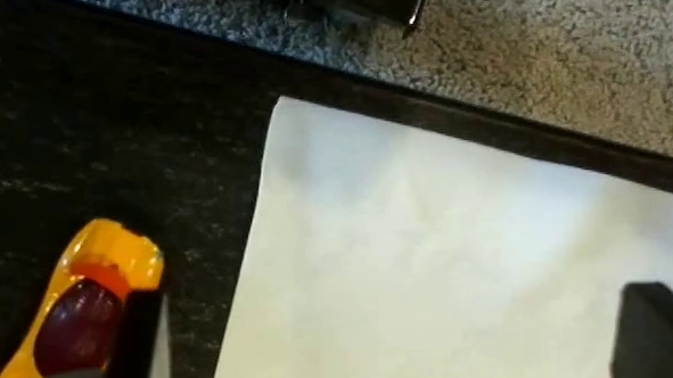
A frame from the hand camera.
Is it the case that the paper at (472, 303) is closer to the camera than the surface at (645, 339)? nope
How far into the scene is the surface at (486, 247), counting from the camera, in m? 0.286 m
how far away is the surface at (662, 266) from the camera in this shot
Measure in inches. 11.7 in
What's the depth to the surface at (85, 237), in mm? 248 mm
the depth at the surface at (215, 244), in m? 0.268 m
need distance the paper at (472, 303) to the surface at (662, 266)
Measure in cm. 6.7 cm
